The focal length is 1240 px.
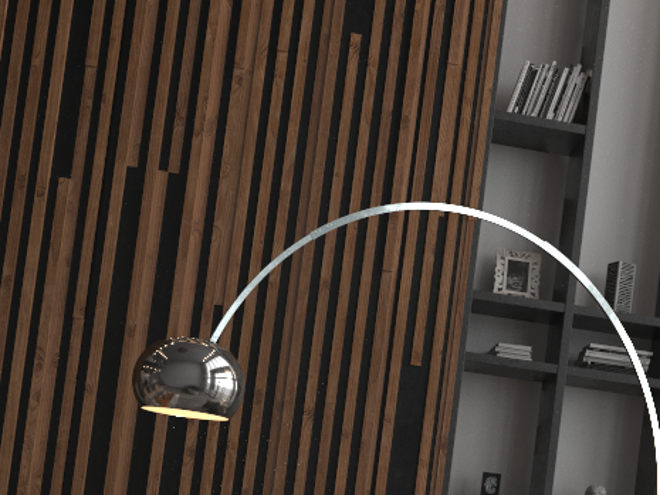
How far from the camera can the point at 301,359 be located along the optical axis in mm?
5326

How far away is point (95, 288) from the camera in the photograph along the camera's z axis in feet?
17.6

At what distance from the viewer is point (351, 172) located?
551 centimetres

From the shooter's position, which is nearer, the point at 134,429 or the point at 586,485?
the point at 134,429

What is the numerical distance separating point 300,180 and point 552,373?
1.38 meters

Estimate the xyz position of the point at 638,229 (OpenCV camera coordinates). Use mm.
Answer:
(1479, -101, 6008)

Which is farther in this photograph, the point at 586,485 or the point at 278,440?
the point at 586,485

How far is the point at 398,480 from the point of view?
522 centimetres

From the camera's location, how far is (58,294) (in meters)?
5.34

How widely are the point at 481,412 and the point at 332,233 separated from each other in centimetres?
112

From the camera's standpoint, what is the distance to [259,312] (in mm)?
5364

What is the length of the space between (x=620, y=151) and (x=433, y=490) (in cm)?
198

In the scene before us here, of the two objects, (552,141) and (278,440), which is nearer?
(278,440)

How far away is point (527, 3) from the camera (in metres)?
6.23

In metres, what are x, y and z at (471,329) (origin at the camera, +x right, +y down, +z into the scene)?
(0.66, 0.38, 5.87)

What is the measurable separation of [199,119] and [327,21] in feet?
2.29

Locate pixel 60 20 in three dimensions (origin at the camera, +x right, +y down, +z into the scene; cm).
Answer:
(-108, -89, 558)

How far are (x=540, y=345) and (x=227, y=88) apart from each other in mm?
1804

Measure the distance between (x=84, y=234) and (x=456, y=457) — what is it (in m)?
1.90

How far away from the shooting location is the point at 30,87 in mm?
5516

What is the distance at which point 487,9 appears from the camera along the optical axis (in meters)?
5.69
